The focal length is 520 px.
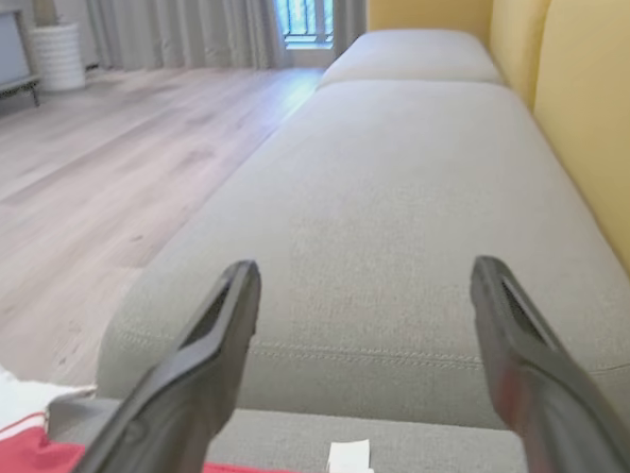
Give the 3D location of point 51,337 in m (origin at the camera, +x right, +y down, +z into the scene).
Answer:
(-0.513, 0.198, 1.066)

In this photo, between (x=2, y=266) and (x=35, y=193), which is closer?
(x=2, y=266)

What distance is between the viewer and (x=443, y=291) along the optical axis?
50.0 cm

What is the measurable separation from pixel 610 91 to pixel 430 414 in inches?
22.16

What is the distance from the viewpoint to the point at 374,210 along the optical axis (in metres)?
0.647

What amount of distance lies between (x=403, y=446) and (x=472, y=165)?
0.537 metres

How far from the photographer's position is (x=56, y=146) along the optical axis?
7.182 ft

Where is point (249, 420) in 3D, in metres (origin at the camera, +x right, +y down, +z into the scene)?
(-0.046, 0.131, 0.379)

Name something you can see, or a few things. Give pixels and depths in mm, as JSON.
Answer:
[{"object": "white tag", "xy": [348, 466], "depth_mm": 317}]

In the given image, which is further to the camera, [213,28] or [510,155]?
[213,28]

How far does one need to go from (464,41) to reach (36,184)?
1.613 meters

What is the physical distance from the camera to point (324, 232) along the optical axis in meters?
0.604

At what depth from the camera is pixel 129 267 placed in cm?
128.3

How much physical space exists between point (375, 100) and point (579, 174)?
1.577 feet

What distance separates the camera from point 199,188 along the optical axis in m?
1.709

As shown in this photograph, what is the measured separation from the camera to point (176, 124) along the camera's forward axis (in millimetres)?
2374

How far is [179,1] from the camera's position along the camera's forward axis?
3469 mm

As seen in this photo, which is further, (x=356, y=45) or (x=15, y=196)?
(x=356, y=45)
